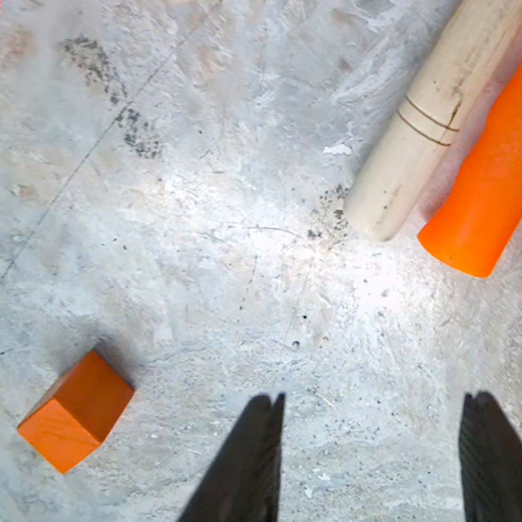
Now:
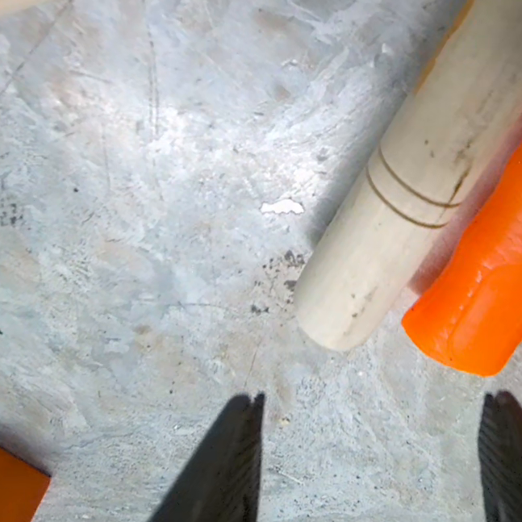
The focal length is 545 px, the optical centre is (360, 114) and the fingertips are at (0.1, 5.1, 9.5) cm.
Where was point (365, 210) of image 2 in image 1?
[394, 131]
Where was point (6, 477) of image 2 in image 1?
[103, 381]
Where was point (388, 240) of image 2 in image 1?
[409, 149]
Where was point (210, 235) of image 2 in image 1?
[286, 171]
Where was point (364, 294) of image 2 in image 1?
[392, 190]
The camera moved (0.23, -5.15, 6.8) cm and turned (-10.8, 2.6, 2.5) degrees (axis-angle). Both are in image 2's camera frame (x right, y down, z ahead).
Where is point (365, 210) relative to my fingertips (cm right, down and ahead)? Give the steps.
In image 1: (394, 131)
Lens distortion: small
Without the rotation = (394, 131) rotated by (10.8, -2.6, -2.5) degrees = (368, 27)
Disparity in y = 27 - 210 = -183 px
Pixels from centre = 27 - 114 = -87 px
Depth = (focal length × move down - pixels from centre × move ahead) / disparity = (545 × (-5.15) - (-87) × 6.8) / (-183) = (-2806.75 - (-591.6)) / (-183) = -2215.15 / (-183) = 12.1 cm
Right of the camera = (x - centre x) × depth / focal length = (365 - 360) × 12.1 / 545 = 0.1 cm
Down from the camera = (y - centre y) × depth / focal length = (210 - 114) × 12.1 / 545 = 2.1 cm
Offset = (right, down, depth) - fingertips = (0.1, 2.1, 12.1) - (0.1, 5.1, 9.5) = (0.0, -3.0, 2.6) cm
Between the fingers? no
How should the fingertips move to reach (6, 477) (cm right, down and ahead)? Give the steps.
In image 1: (103, 381)
Lens distortion: small
Without the rotation = (103, 381) rotated by (10.8, -2.6, -2.5) degrees = (101, 278)
Disparity in y = 278 - 477 = -199 px
Pixels from centre = 278 - 114 = 164 px
Depth = (focal length × move down - pixels from centre × move ahead) / disparity = (545 × (-5.15) - 164 × 6.8) / (-199) = (-2806.75 - 1115.2) / (-199) = -3921.95 / (-199) = 19.7 cm
Right of the camera ≈ -12.9 cm
Down from the camera ≈ 12.3 cm
Offset = (right, down, depth) - fingertips = (-12.9, 12.3, 19.7) - (0.1, 5.1, 9.5) = (-13.0, 7.2, 10.2) cm
Between the fingers? no
